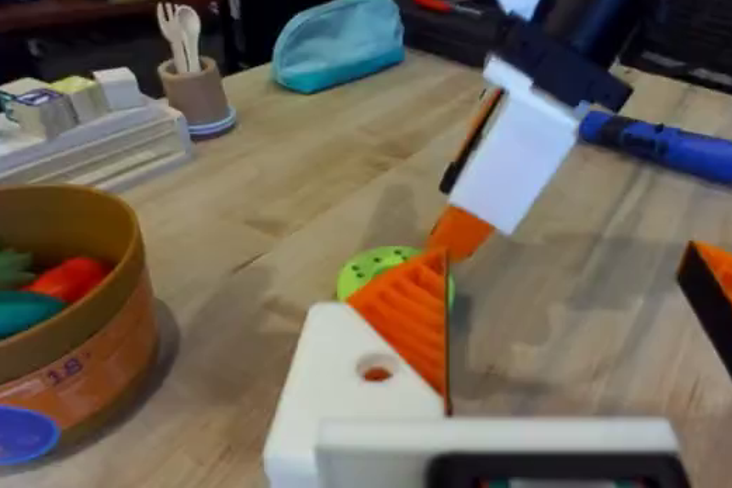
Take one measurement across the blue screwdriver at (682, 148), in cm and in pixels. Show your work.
Real size ≈ 4.2 cm
Endpoints: (678, 169), (686, 132)
Size in pixels = sqrt((686 - 678)^2 + (169 - 132)^2) = 38 px
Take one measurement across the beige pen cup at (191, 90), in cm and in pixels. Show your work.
Real size ≈ 5.7 cm
Endpoints: (168, 98), (221, 82)
Size in pixels = sqrt((221 - 168)^2 + (98 - 82)^2) = 55 px
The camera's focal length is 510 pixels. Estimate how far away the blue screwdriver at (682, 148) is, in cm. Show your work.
Depth = focal length * real size / size in pixels = 510 * 4.2 / 38 = 56.4 cm
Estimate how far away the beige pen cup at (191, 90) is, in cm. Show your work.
Depth = focal length * real size / size in pixels = 510 * 5.7 / 55 = 52.9 cm
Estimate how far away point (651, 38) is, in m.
1.595
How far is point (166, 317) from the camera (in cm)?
36.2
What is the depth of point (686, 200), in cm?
55.3
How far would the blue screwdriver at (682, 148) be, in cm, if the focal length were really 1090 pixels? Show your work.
Depth = focal length * real size / size in pixels = 1090 * 4.2 / 38 = 120.5 cm
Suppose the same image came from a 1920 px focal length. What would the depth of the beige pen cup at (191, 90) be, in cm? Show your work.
Depth = focal length * real size / size in pixels = 1920 * 5.7 / 55 = 199.0 cm
